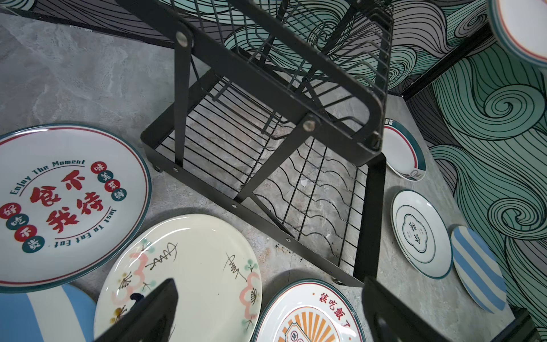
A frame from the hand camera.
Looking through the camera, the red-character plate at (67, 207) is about 251 millimetres away.
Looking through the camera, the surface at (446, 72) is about 682 millimetres away.
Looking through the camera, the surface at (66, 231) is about 242 millimetres away.
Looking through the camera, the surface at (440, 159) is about 707 millimetres away.
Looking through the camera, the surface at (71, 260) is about 231 millimetres away.
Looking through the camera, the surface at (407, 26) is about 544 millimetres away.
